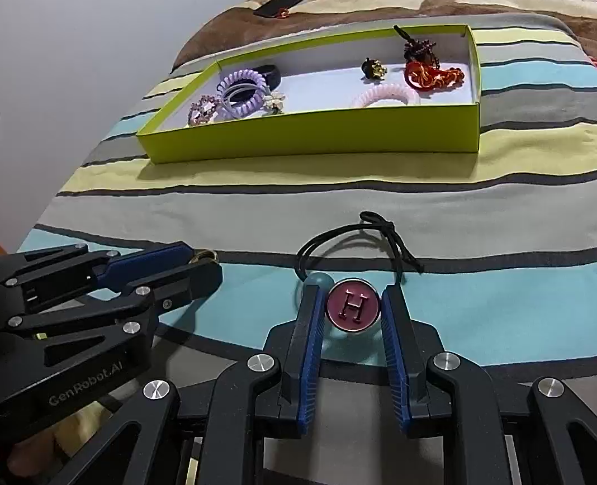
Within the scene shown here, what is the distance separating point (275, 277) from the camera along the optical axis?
169 mm

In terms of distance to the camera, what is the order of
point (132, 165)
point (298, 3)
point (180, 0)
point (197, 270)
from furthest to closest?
point (180, 0), point (298, 3), point (132, 165), point (197, 270)

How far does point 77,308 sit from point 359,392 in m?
0.115

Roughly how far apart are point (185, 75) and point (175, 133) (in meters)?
0.287

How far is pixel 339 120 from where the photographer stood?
0.190 metres

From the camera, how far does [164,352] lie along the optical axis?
0.161 m

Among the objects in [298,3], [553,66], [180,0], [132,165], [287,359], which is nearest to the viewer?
[287,359]

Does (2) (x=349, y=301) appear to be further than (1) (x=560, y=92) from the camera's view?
No

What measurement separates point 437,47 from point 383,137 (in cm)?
14.5

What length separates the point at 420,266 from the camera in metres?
0.145

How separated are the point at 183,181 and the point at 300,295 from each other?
15.1 centimetres

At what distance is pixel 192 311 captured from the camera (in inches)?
6.81

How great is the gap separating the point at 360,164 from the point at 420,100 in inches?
3.06

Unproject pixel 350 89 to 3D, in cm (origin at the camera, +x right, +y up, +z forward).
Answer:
(4.1, 12.6, 26.3)

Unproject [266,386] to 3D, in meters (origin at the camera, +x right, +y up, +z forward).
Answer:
(-0.008, -0.035, 0.078)

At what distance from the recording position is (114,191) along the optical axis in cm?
29.4

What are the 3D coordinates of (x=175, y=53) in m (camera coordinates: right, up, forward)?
(-0.625, 0.875, 1.398)

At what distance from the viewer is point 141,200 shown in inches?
10.33

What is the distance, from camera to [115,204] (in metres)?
0.278

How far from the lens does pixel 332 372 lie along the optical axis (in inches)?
5.06

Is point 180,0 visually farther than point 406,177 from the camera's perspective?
Yes

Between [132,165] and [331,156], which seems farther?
[132,165]

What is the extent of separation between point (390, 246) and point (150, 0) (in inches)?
65.46
